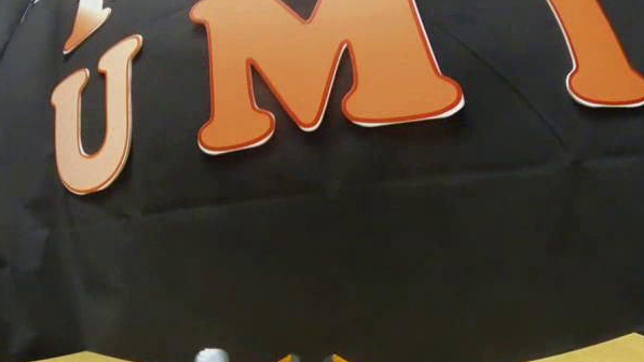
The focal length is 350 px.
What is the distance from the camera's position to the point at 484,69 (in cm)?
37.1

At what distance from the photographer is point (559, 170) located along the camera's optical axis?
0.350 meters

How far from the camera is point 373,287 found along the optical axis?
15.99 inches

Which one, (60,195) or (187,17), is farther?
(60,195)

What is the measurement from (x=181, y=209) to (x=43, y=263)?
38.0 cm

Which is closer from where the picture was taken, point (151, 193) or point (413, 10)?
point (413, 10)

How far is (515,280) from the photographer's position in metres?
0.364

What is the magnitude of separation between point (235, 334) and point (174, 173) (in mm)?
285

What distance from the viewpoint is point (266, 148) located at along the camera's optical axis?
434 millimetres

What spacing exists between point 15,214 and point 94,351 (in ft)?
1.229

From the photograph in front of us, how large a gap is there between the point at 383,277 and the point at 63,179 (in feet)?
2.010

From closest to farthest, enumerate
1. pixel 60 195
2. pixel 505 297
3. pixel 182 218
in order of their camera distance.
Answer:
1. pixel 505 297
2. pixel 182 218
3. pixel 60 195

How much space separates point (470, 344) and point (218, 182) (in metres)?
0.420

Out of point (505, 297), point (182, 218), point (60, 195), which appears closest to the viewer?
point (505, 297)

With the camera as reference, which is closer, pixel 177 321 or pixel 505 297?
pixel 505 297

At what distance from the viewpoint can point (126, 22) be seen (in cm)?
50.8

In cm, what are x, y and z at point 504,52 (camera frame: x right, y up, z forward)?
(22.9, 19.0, 36.4)

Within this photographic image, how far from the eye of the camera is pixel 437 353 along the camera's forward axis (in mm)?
385

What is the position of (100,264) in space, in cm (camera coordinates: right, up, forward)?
(-40.1, -16.2, 51.5)

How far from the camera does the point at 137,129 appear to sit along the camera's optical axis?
485 millimetres

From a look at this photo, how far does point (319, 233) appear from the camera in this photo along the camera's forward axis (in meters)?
0.421

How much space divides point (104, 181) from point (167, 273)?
213 mm

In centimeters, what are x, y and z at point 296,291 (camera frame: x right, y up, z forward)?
(-3.3, -16.3, 42.9)
